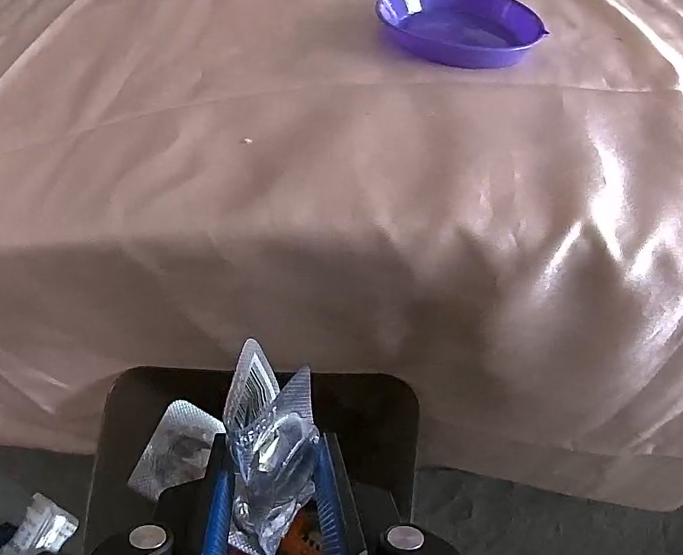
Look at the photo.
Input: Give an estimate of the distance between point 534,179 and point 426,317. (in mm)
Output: 59 millimeters
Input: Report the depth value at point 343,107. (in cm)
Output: 16.6 centimeters
